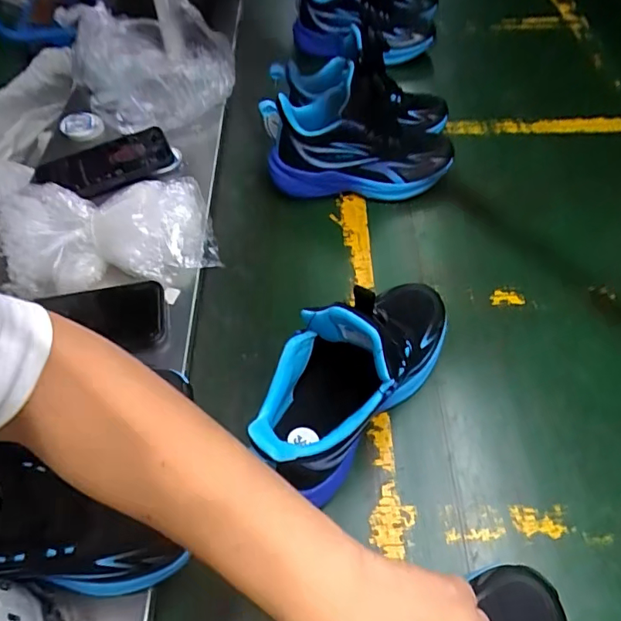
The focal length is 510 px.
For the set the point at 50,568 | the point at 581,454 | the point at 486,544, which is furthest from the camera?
the point at 581,454

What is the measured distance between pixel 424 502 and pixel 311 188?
0.388m

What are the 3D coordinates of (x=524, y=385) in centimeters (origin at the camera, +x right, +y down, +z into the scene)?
(20.7, 7.2, 49.2)

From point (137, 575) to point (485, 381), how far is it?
0.339 metres

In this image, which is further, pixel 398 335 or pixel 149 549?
pixel 398 335

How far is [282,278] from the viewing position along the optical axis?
1.879ft

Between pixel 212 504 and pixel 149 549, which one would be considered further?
pixel 149 549

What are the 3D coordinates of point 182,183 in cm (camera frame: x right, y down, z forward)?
(-15.2, -15.1, 60.4)

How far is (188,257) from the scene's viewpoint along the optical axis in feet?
1.821

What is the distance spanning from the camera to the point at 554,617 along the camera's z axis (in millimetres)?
336

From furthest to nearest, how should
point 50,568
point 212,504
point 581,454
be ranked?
point 581,454 → point 50,568 → point 212,504

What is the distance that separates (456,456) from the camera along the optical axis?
1.477 feet

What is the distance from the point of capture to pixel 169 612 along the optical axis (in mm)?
378

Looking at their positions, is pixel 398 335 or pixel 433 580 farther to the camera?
pixel 398 335

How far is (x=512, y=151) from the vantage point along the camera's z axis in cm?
71.9

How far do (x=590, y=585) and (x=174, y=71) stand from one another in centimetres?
76.5

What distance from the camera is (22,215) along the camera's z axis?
52.0 cm

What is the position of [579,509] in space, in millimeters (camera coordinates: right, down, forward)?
(223, 164, 422)

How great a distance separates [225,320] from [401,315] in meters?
0.188

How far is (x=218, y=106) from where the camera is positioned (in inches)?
29.52

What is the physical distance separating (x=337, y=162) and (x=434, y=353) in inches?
10.69

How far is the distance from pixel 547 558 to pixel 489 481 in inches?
2.71

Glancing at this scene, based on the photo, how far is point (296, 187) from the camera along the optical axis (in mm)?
636
